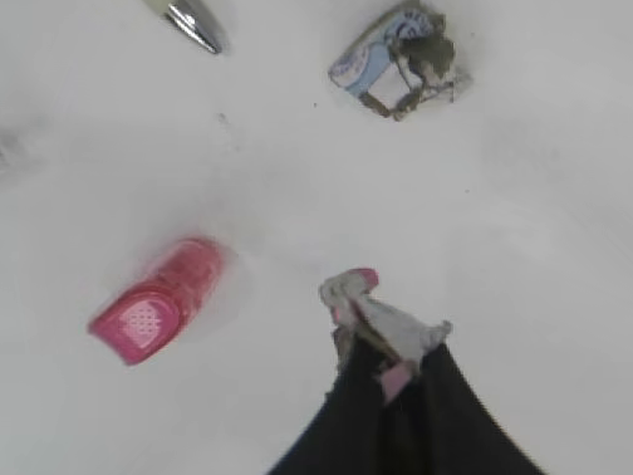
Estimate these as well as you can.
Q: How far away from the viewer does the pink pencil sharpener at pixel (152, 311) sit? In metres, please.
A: 0.173 metres.
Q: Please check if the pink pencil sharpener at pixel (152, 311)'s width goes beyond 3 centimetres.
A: No.
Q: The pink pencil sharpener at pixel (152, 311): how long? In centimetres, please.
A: 4.4 centimetres.
